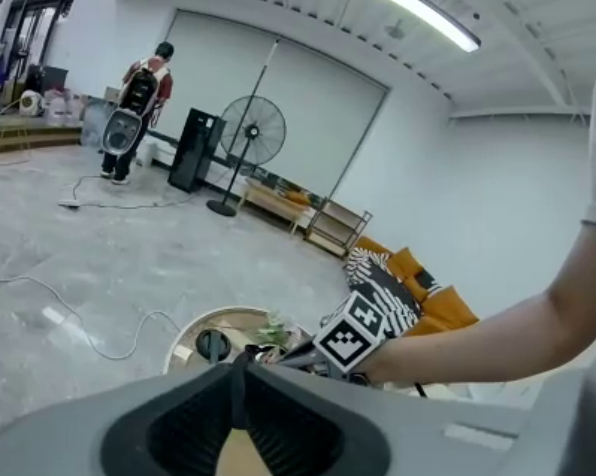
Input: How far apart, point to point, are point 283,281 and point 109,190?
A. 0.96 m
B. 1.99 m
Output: B
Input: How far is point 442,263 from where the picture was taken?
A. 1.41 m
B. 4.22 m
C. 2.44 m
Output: C
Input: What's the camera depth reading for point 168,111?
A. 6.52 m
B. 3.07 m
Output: B
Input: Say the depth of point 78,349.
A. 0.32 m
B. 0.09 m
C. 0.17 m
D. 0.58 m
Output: D
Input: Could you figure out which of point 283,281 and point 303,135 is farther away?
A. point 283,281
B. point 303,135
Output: B
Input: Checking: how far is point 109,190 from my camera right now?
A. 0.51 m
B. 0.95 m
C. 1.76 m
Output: C
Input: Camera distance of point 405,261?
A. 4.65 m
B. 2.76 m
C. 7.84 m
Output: B
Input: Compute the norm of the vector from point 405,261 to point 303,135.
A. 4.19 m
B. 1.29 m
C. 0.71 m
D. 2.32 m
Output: D
